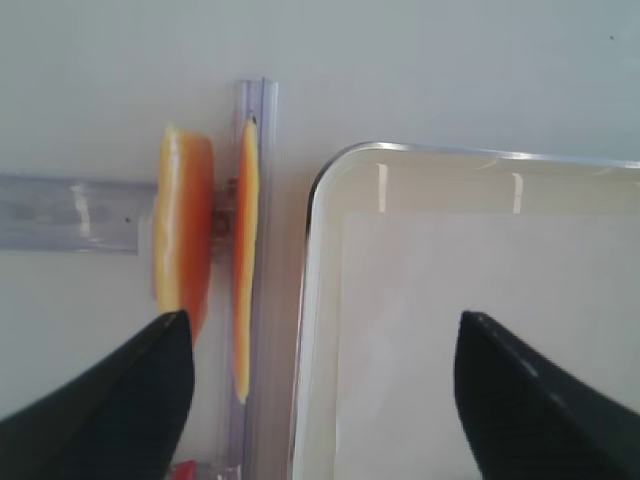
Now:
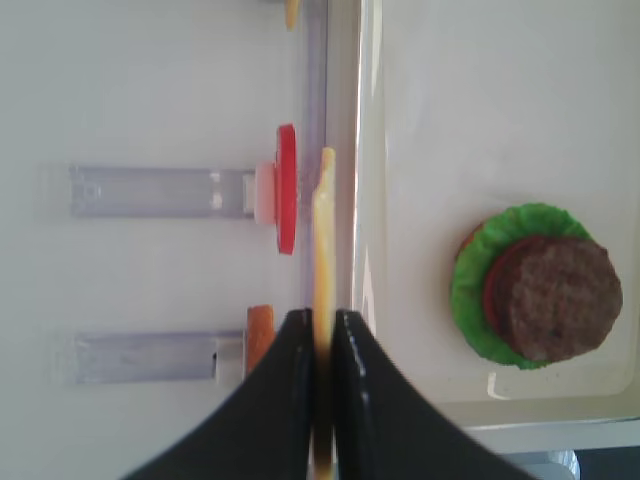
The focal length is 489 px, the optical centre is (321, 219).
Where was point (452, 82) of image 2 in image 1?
[435, 357]
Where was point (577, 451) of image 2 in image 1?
out of view
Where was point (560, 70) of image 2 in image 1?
[585, 342]
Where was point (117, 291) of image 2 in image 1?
out of view
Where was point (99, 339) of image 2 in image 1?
out of view
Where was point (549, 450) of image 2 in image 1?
out of view
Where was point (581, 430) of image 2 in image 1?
out of view
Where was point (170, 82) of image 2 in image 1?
[46, 366]
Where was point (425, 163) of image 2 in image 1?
[391, 455]
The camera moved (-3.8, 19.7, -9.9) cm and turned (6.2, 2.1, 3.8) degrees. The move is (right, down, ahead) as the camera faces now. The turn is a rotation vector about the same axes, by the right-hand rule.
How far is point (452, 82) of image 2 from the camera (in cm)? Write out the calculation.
Same point in image 1: (435, 357)
Lens distortion: small
Corrected for the turn = (435, 357) rotated by (-6.2, -2.1, -3.8) degrees = (431, 407)
Disparity in y = 407 - 82 = 325 px
Pixels from centre = 407 - 219 = 188 px
Depth = (focal length * move down - pixels from centre * move ahead) / disparity = (489 * 19.7 - 188 * (-9.9)) / 325 = (9633.3 - (-1861.2)) / 325 = 11494.5 / 325 = 35.4 cm
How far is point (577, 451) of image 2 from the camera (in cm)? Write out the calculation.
Same point in image 1: out of view, so can't triangulate
Estimated depth: about 39.6 cm
